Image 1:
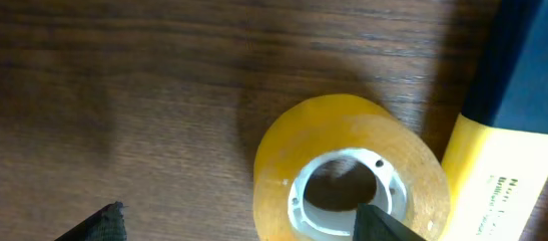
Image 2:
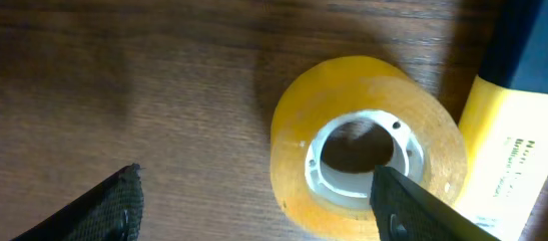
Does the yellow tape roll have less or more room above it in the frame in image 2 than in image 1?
less
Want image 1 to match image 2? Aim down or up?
down
